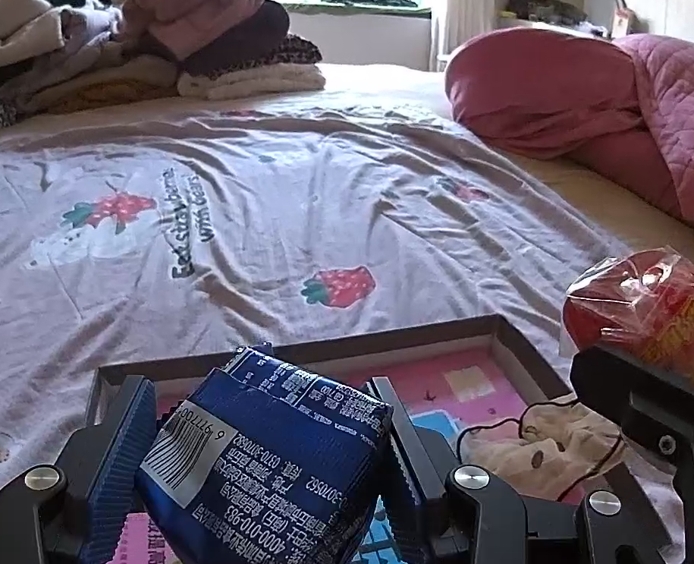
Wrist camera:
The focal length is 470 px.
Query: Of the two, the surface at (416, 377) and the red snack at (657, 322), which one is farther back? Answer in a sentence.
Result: The farther one is the surface at (416, 377).
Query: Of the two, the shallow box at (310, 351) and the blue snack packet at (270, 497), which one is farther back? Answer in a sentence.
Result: The farther one is the shallow box.
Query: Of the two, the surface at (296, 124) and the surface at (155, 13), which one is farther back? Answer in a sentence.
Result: The farther one is the surface at (155, 13).
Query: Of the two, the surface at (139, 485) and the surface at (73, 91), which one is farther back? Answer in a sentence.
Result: The farther one is the surface at (73, 91).
